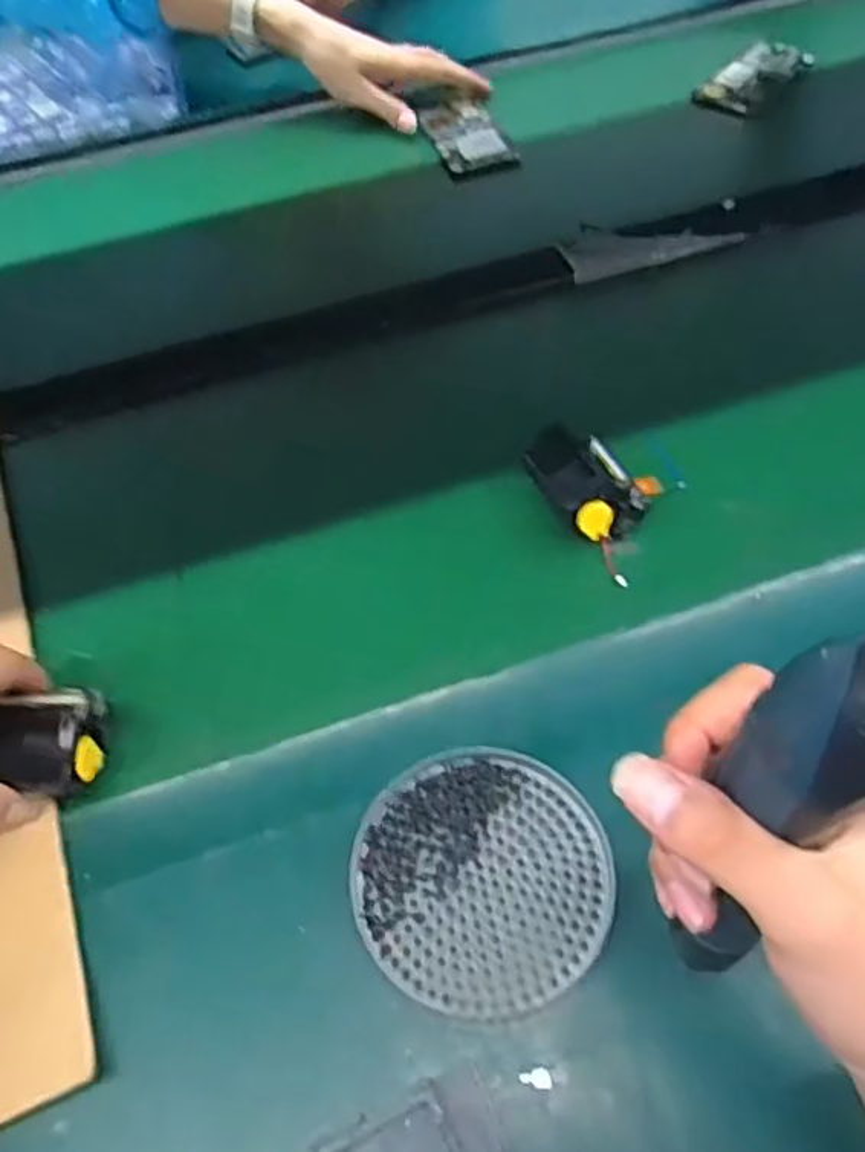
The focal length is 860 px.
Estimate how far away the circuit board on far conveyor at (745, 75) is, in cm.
82.9
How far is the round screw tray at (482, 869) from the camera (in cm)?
39.6
